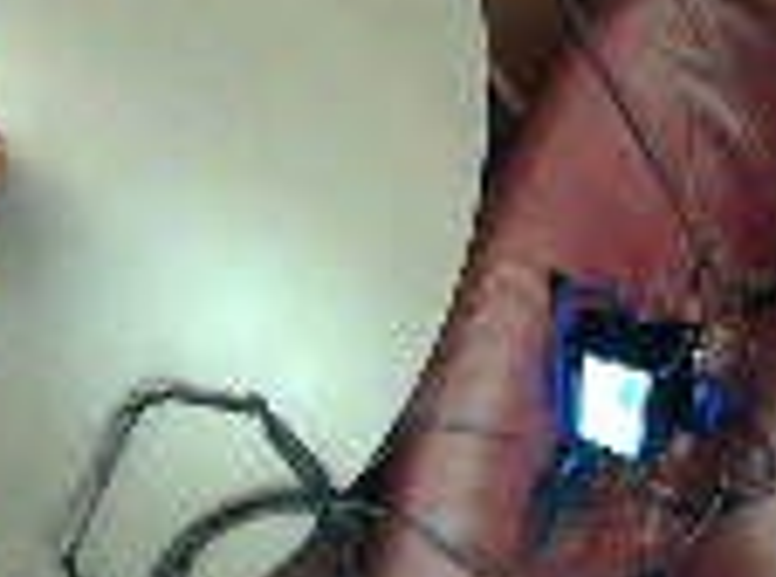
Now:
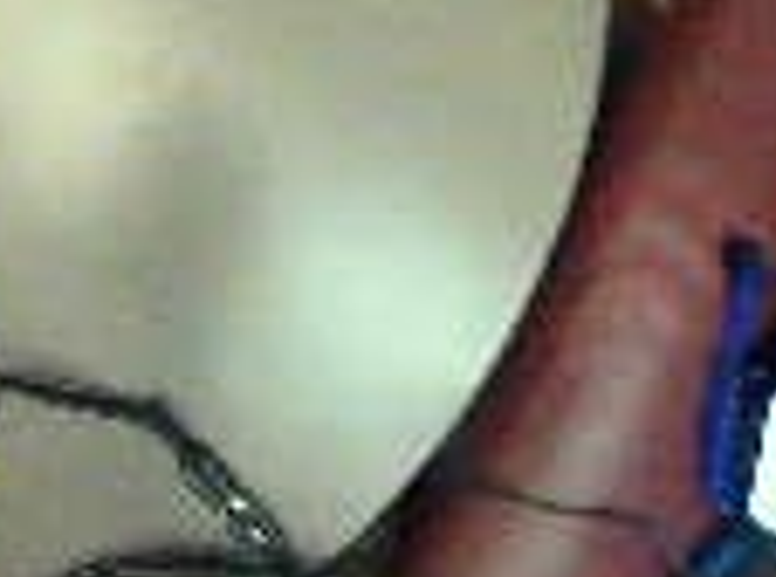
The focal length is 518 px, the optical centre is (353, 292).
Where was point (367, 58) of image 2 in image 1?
[358, 210]
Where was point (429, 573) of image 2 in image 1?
[395, 481]
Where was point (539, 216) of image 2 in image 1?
[435, 285]
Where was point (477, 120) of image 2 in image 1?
[407, 240]
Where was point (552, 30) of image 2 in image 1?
[440, 189]
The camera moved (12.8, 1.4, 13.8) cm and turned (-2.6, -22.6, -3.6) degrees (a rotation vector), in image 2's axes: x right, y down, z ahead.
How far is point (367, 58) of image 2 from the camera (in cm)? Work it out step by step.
Match in image 1: (358, 210)
Lens distortion: too large to triangulate
Depth ~ 16.3 cm
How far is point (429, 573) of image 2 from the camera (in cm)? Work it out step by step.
Match in image 1: (395, 481)
Lens distortion: too large to triangulate
Depth ~ 18.7 cm
